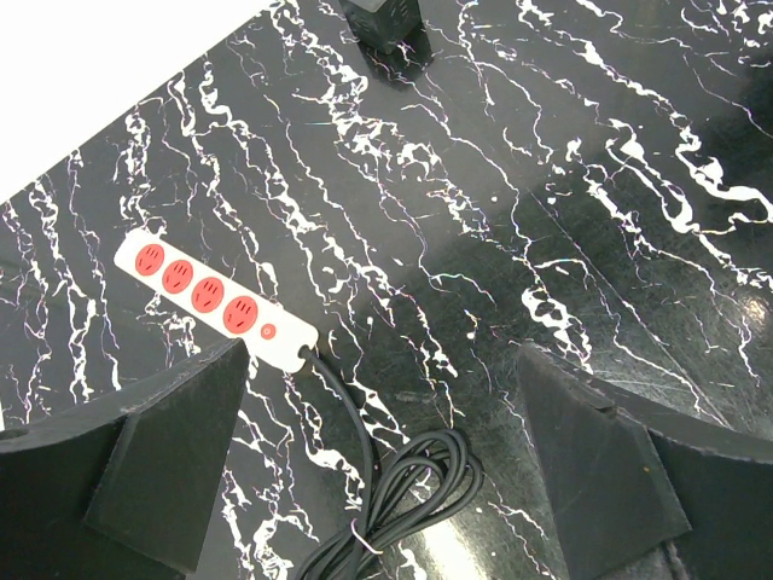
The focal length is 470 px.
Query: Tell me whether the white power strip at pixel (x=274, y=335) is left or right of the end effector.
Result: left
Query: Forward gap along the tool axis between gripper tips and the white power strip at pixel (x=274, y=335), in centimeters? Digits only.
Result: 15.6
